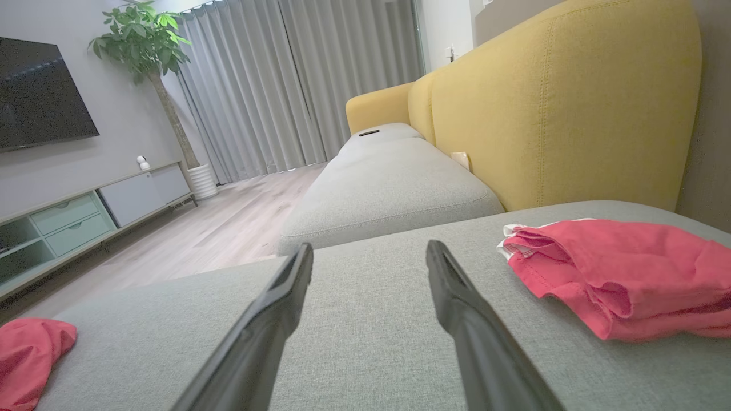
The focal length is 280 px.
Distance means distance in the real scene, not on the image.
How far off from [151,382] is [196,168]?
3.367 metres

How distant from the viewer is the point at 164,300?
1.372ft

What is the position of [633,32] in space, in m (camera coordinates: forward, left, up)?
(0.425, -0.429, 0.316)

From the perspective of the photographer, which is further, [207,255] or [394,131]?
[394,131]

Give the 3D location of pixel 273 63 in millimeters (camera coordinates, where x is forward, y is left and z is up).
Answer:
(3367, 1115, 2003)

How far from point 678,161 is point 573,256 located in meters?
0.524

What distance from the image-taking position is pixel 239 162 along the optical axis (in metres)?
3.851

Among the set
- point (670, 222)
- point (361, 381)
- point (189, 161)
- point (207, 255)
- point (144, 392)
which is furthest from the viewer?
point (189, 161)

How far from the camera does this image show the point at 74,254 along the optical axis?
68.35 inches

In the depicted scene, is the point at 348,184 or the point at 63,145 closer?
the point at 348,184

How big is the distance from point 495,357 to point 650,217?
45.9 cm

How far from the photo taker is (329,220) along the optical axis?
0.674 m

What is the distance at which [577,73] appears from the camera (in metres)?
0.455

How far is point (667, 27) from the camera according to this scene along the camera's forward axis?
16.43 inches

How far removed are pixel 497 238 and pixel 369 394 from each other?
26.1 cm

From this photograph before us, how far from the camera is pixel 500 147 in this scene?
64.9 centimetres

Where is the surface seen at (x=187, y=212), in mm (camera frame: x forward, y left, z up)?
(2792, 1784, 159)

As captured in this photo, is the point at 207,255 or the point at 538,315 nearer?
the point at 538,315

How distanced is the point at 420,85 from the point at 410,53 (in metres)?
1.900

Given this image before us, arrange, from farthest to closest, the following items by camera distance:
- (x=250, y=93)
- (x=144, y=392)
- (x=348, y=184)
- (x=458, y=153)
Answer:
(x=250, y=93), (x=458, y=153), (x=348, y=184), (x=144, y=392)

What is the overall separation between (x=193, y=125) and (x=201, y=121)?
0.422 ft

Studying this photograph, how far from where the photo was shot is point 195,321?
338 millimetres

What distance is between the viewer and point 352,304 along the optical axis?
29.9cm
